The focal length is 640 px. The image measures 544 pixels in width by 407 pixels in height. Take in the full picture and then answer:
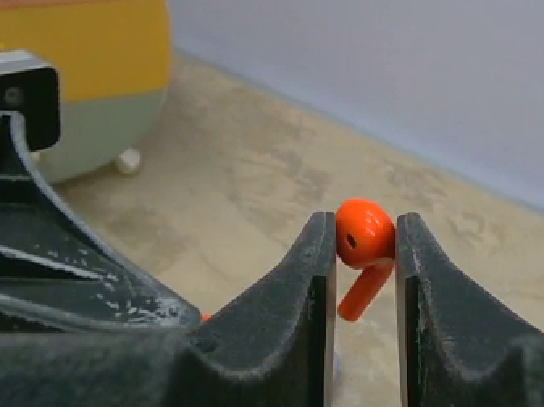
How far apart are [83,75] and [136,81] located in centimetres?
4.0

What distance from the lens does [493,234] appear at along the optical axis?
560 millimetres

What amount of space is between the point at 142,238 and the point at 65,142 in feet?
0.315

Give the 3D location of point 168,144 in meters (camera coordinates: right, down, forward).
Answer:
(-0.098, -0.058, 0.633)

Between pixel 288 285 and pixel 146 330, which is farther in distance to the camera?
pixel 146 330

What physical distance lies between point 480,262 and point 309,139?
0.715ft

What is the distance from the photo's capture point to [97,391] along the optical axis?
1.42 inches

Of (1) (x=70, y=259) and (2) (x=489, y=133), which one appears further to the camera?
(2) (x=489, y=133)

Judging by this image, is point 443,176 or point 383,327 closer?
point 383,327

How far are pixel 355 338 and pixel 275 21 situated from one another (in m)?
0.373

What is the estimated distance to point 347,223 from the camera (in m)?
0.142

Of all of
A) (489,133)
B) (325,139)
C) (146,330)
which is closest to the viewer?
(146,330)

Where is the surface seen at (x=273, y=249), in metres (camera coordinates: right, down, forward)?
(0.003, 0.038, 0.535)

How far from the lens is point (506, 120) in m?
0.584

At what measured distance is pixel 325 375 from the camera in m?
0.119

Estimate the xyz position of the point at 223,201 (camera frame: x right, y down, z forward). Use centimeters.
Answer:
(-4.1, -0.3, 57.6)

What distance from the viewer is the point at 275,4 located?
0.676m

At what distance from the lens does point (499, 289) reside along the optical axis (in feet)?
1.680

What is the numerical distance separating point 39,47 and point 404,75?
0.336 metres

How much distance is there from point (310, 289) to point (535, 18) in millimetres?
501

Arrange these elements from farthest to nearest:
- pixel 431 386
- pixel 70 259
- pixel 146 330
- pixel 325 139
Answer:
pixel 325 139 → pixel 70 259 → pixel 146 330 → pixel 431 386

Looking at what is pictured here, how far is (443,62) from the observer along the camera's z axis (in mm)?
592

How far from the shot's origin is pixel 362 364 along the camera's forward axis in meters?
0.455
